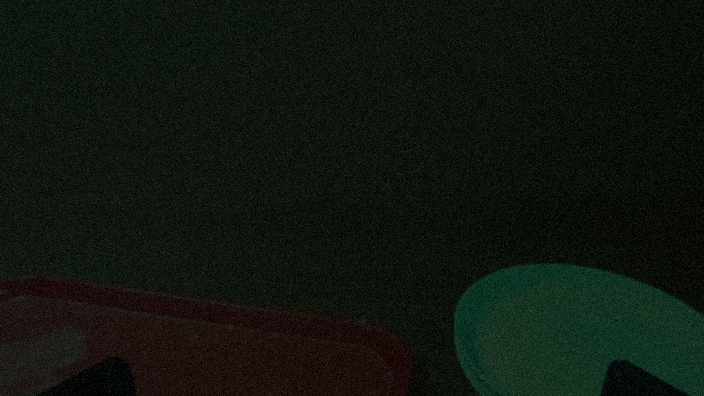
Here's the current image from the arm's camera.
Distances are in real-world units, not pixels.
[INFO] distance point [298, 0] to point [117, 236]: 339 mm
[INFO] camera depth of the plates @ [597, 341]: 353 mm
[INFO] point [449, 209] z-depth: 582 mm
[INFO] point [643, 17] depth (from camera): 503 mm
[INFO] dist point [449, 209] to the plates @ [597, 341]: 256 mm
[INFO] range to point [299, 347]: 373 mm
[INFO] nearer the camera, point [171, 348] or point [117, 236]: point [171, 348]
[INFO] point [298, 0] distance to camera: 540 mm
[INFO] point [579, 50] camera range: 525 mm
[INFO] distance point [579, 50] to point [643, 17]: 70 mm
